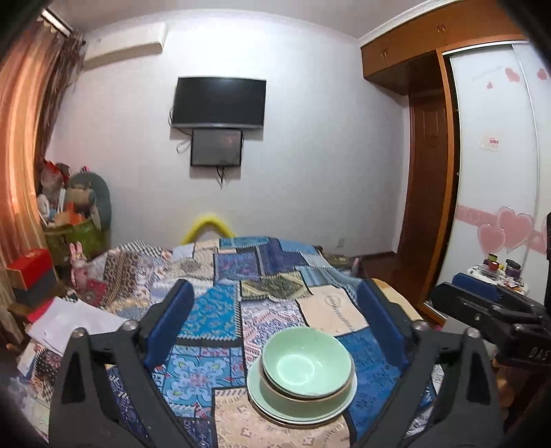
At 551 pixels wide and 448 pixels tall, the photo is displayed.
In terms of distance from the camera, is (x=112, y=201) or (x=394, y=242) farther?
(x=394, y=242)

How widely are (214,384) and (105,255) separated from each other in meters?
0.876

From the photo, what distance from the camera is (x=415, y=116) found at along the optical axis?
1.837m

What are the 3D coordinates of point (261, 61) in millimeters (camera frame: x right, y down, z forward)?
(-128, -1402, 1454)

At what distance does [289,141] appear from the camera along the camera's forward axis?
1.713m

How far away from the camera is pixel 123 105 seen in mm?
1224

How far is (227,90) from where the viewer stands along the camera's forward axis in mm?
1395

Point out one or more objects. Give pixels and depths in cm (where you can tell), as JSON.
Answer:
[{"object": "pale green bowl", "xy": [307, 360], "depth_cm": 32.2}, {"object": "patchwork bedspread", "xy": [220, 310], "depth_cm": 54.0}, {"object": "wardrobe", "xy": [492, 155]}]

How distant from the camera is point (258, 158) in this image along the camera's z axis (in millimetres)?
1678

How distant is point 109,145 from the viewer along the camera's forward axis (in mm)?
1273

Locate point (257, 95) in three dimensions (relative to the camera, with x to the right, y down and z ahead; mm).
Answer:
(-150, -1016, 1472)

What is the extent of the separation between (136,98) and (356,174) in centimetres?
217.2

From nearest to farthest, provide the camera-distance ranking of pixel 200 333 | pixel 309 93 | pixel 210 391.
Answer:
pixel 210 391 → pixel 200 333 → pixel 309 93

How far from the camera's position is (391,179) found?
2.133 meters

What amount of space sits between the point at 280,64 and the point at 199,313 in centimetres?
193.9

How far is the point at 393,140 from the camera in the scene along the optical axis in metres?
2.023

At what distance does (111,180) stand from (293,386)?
6.153 ft

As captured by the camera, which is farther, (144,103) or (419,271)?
(419,271)
